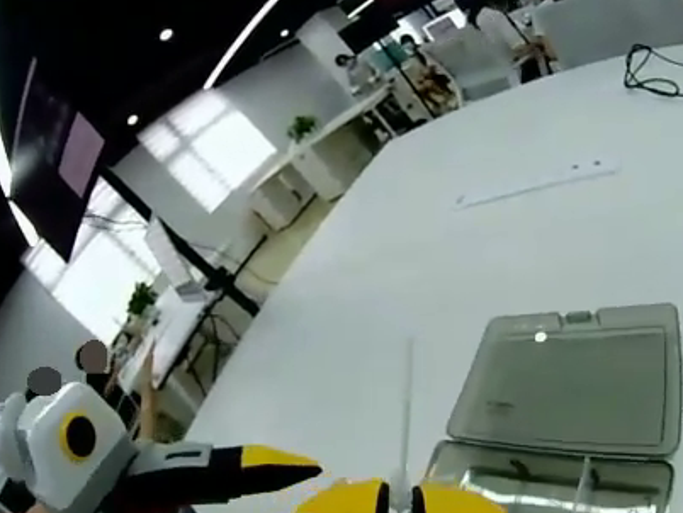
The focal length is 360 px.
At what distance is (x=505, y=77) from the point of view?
1682mm

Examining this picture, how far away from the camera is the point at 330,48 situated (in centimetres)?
521.4

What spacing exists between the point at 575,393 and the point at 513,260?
199 mm

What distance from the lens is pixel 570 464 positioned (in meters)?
0.153

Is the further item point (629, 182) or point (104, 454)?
point (629, 182)

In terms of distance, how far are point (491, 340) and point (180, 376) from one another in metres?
2.301

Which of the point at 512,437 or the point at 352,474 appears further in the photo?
the point at 352,474

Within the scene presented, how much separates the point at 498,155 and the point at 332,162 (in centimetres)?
342.7

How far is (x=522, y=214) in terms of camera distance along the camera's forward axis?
0.415 meters

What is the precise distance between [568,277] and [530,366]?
11.5 cm

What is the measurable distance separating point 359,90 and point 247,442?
421.7 cm

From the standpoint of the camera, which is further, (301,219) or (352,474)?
(301,219)

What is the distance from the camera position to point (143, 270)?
429.6 cm

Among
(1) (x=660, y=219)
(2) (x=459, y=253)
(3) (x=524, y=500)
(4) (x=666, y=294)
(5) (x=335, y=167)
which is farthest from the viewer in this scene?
(5) (x=335, y=167)

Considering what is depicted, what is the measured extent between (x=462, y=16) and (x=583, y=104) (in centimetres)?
224.0

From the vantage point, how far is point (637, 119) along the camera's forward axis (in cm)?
39.1

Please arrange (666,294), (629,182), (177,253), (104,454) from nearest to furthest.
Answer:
(104,454) → (666,294) → (629,182) → (177,253)

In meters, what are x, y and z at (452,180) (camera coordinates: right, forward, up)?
(0.198, 0.631, 0.144)

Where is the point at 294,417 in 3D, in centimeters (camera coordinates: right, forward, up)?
(-6.5, 42.7, -20.2)

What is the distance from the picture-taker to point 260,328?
2.424 ft

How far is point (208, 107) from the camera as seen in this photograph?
198.42 inches

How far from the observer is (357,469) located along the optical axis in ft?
0.972

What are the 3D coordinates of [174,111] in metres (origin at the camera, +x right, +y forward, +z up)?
(-2.570, 4.741, 2.272)
